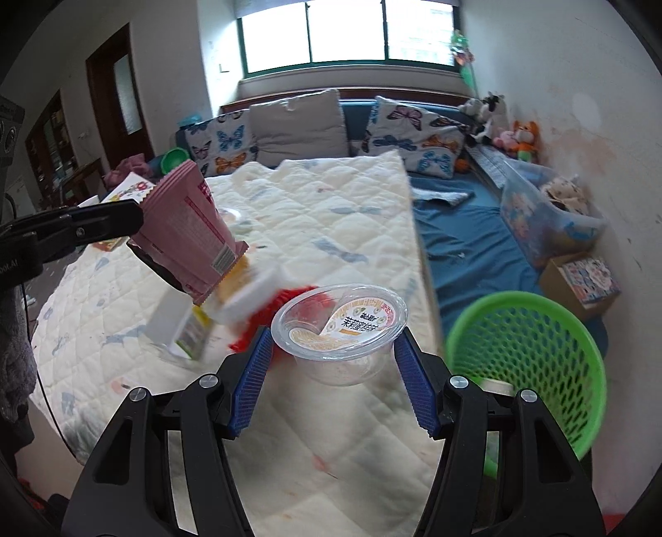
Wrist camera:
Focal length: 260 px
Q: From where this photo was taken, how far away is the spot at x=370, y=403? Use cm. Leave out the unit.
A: 19.3
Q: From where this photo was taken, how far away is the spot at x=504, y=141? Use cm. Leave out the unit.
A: 100.3
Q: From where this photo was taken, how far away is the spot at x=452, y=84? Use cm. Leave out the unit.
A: 159.9
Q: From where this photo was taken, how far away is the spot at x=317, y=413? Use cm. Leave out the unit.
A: 19.0
